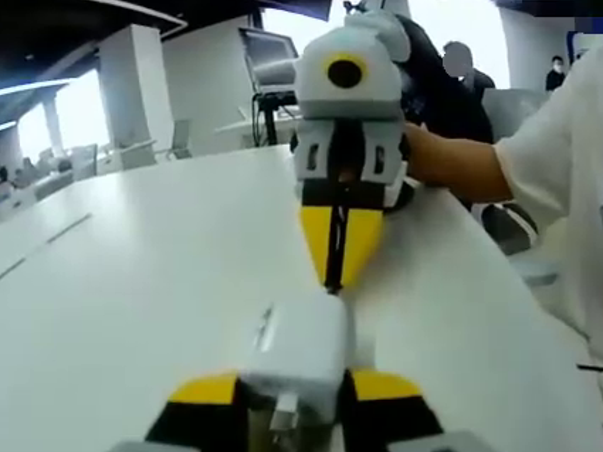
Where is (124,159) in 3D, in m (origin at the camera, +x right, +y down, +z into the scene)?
(-2.007, -0.774, 2.924)

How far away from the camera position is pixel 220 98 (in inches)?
179.89

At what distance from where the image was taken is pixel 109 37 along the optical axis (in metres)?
3.122

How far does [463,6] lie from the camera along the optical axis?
130.66 inches

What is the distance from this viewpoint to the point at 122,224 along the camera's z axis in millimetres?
369

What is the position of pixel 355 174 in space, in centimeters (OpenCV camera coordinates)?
(4.2, -3.9, 22.7)

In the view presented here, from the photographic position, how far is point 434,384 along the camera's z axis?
4.45 inches

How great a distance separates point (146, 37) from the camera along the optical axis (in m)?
3.435

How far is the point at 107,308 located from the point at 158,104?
14.996 feet

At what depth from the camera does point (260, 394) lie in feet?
0.311

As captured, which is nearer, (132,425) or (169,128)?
(132,425)

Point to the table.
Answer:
(40, 363)

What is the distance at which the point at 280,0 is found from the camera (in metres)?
0.807

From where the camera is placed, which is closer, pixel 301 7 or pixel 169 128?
pixel 301 7

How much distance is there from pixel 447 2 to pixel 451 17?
0.953 feet

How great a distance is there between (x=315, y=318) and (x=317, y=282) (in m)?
0.090

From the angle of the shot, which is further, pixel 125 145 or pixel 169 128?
pixel 169 128

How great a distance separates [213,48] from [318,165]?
5232 millimetres
